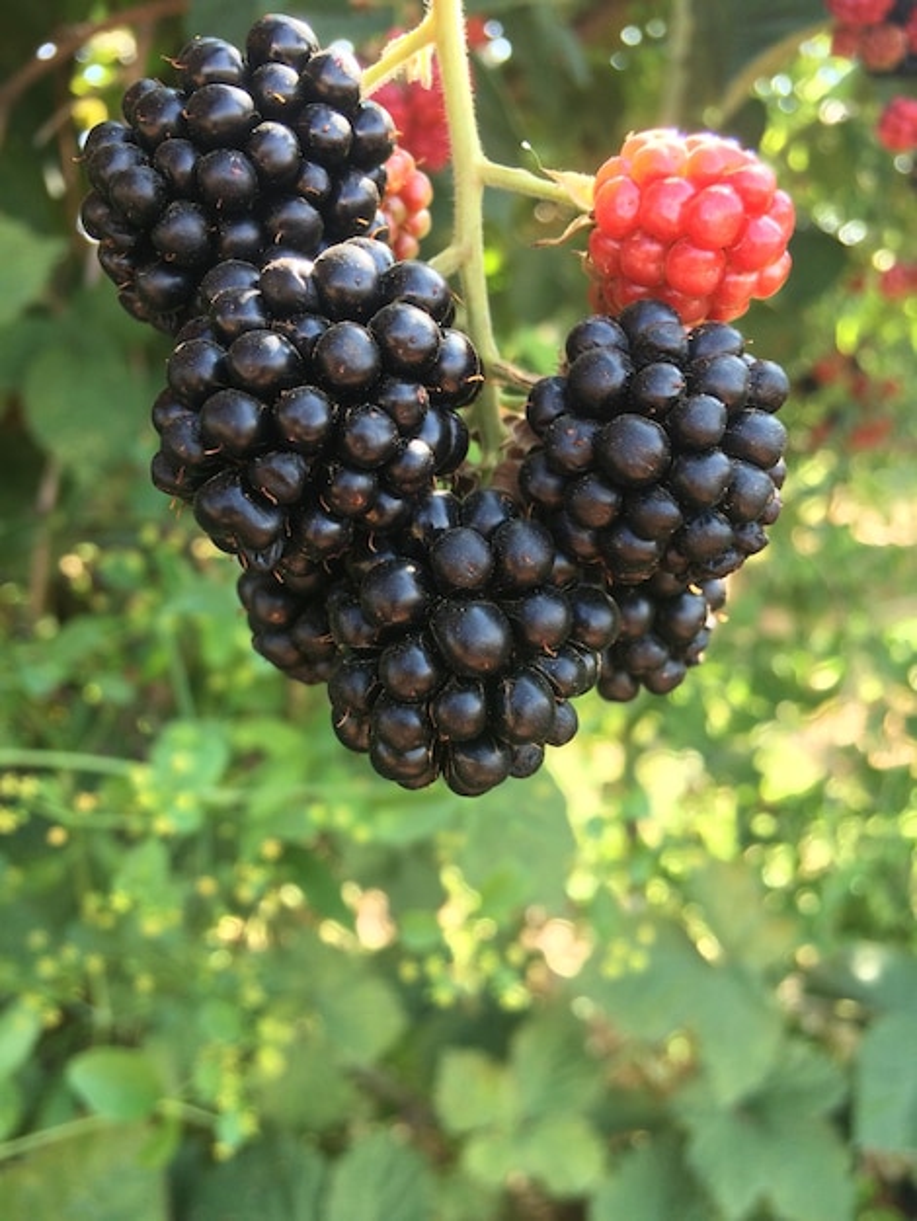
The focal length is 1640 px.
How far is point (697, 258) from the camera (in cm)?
12.4
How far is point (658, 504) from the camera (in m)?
0.115
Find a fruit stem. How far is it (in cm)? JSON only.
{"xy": [523, 182], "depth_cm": 12.6}
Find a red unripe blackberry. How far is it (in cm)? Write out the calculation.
Location: (687, 227)
Edge pixels: (594, 219), (791, 233)
Apparent size = √((791 - 594)² + (233 - 219)²) = 197 px
Real size ≈ 1.5 cm
Depth = focal length · real size / apparent size = 1640 · 1.5 / 197 = 12.5 cm
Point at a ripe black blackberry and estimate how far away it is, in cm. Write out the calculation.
Location: (313, 402)
Edge pixels: (196, 515), (441, 277)
Apparent size = √((441 - 196)² + (515 - 277)²) = 342 px
Real size ≈ 2.3 cm
Depth = focal length · real size / apparent size = 1640 · 2.3 / 342 = 11.0 cm
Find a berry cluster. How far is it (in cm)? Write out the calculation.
Location: (393, 385)
Edge pixels: (135, 86), (685, 671)
Apparent size = √((685 - 135)² + (671 - 86)²) = 803 px
Real size ≈ 5.7 cm
Depth = focal length · real size / apparent size = 1640 · 5.7 / 803 = 11.6 cm
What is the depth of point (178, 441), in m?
0.113
